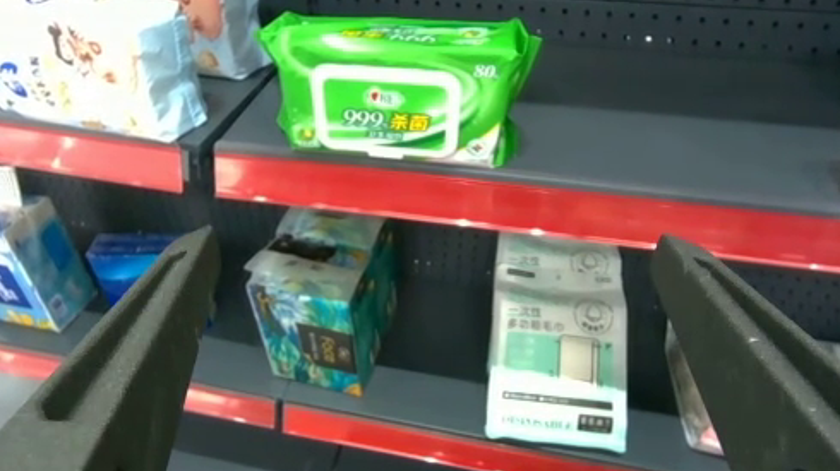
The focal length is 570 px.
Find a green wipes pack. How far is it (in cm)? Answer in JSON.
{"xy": [398, 86], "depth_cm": 41.6}
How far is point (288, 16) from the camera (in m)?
0.43
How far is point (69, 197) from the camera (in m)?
0.90
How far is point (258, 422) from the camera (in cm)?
73.3
